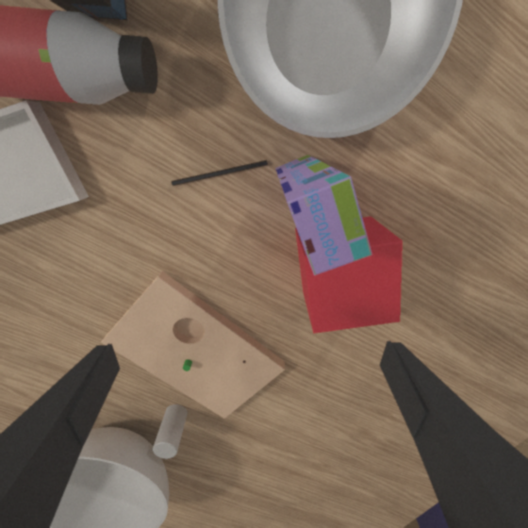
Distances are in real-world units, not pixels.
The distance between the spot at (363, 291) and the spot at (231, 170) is 0.13 meters.
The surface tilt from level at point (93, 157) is 0°.
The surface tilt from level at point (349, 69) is 0°.
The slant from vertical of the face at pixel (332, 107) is 55°.
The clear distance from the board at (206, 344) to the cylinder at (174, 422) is 0.03 meters.
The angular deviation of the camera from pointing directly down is 24°.
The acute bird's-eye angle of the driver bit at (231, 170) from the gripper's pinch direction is 13°.
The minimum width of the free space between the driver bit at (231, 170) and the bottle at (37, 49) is 0.06 meters.
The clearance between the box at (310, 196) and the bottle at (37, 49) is 0.09 meters.
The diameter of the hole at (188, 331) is 0.03 meters.
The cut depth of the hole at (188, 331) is 0.01 meters.
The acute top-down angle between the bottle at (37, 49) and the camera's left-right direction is 4°.
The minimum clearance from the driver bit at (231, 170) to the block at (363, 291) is 0.06 meters.
